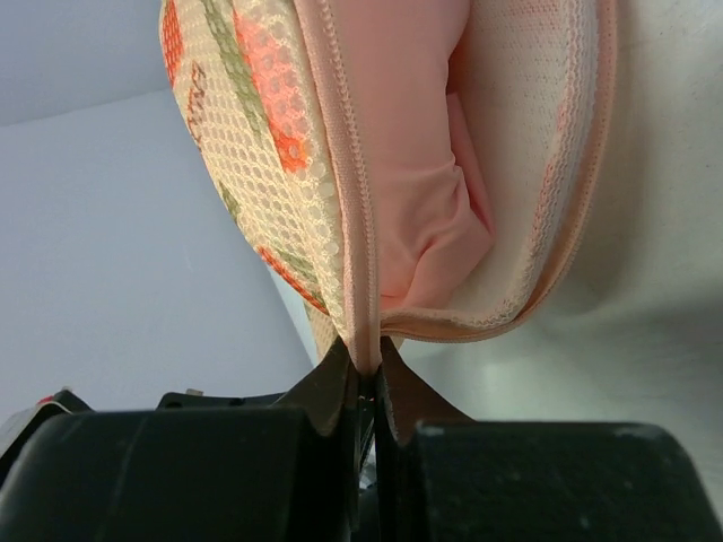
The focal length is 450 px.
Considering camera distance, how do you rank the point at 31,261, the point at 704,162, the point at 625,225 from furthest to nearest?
the point at 31,261 > the point at 625,225 > the point at 704,162

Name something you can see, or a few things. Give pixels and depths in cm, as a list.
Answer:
- bag (243, 125): 11.5 cm
- plain pale pink bra (417, 169): 11.0 cm

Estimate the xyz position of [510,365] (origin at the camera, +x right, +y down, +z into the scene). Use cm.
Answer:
(5.5, 3.5, 18.1)

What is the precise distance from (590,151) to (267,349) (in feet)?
2.31

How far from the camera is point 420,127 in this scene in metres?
0.11

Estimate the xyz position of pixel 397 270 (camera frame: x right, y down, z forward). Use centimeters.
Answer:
(0.6, -0.2, 11.9)

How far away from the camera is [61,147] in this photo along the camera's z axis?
76.8 cm

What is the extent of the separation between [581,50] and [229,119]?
88 mm

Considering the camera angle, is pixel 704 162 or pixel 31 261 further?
pixel 31 261

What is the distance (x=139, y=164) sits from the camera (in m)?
0.79

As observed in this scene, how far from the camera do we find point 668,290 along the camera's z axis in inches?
4.18

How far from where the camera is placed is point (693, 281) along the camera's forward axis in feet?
0.33

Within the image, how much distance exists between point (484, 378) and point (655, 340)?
97 mm

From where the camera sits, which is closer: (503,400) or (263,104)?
(263,104)

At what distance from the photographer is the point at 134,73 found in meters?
0.74

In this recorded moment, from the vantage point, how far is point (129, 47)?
0.68m

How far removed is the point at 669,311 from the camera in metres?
0.11

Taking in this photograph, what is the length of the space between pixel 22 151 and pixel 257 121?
2.880 feet
